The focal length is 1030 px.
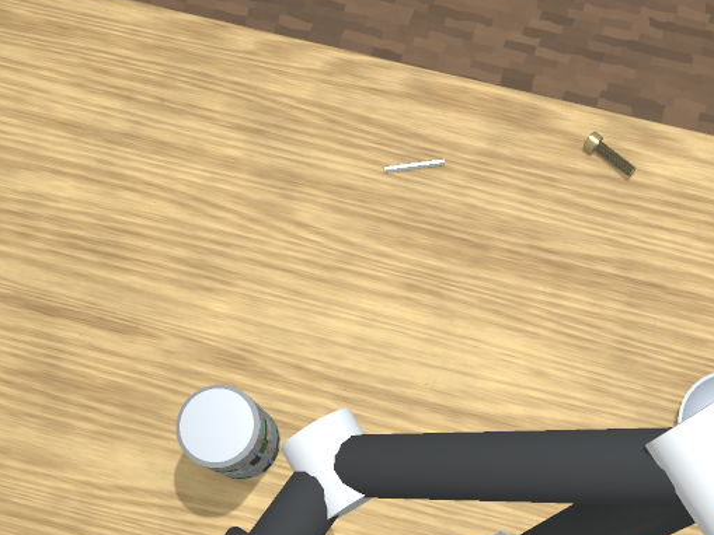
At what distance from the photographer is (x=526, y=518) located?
895mm

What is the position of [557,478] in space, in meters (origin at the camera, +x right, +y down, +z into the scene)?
(0.109, 0.115, 0.557)

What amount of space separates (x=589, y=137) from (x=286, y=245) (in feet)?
0.997

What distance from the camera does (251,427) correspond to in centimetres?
81.2

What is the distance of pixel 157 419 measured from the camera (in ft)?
3.093

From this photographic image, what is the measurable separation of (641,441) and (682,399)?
16.18 inches

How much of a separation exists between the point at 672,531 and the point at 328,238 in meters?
0.504

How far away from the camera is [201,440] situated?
812mm

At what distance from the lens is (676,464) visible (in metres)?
0.503

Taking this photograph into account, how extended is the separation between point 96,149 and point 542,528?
1.950ft

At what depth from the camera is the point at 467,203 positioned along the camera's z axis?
979mm

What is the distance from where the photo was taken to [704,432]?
495 mm

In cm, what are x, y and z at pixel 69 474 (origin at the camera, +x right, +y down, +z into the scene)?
(-25.5, 18.4, 93.5)

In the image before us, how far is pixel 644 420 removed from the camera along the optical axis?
2.988ft

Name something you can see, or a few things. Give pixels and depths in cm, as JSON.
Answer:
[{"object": "bolt", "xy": [608, 153], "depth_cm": 96.9}, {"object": "can", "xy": [227, 432], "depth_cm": 81.2}]
